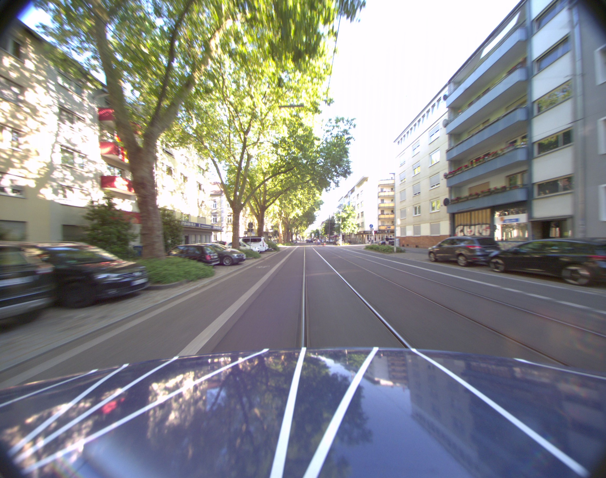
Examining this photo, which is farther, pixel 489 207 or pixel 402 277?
pixel 489 207

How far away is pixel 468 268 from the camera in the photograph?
11.7 metres

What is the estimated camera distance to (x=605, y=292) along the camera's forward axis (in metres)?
6.82

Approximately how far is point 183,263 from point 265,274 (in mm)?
3659

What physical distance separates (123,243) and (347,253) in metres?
20.3

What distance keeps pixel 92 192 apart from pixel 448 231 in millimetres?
32706

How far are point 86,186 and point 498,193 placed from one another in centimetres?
3147

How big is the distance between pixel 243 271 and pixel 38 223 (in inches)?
548

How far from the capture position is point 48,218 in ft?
46.2

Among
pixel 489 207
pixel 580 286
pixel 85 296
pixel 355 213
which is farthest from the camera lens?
pixel 355 213

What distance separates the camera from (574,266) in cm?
706

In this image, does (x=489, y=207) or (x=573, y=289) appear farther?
(x=489, y=207)

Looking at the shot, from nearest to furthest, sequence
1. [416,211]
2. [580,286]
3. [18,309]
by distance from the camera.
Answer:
[18,309]
[580,286]
[416,211]

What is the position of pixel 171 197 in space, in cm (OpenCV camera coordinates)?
(-1730, -572, 2770)

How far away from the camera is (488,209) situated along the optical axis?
17.5m

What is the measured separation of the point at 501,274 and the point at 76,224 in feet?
87.9

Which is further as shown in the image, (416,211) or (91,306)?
(416,211)

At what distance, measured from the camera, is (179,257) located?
1143 centimetres

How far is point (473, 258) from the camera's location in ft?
37.0

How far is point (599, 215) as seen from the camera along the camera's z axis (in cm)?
1072

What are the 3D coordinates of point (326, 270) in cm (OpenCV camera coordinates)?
(123, 155, 1150)

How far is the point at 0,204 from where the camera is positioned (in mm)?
11860

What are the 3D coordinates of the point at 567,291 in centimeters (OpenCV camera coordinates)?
(876, 166, 708)
